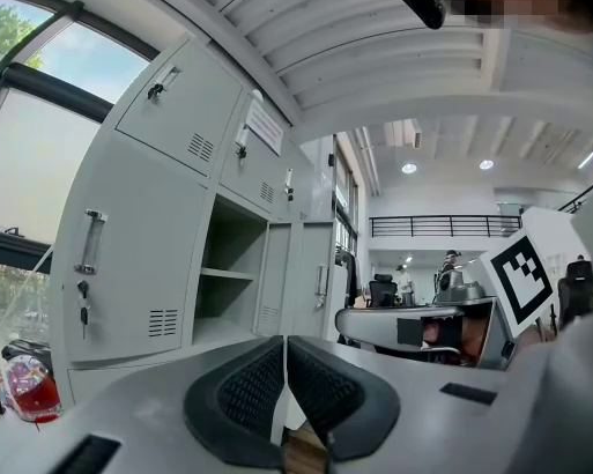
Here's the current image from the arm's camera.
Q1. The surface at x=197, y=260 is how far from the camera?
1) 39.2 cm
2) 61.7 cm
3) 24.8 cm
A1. 1

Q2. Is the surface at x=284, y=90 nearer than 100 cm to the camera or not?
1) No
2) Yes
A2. 1

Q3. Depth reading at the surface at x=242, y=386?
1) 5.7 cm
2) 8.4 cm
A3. 1

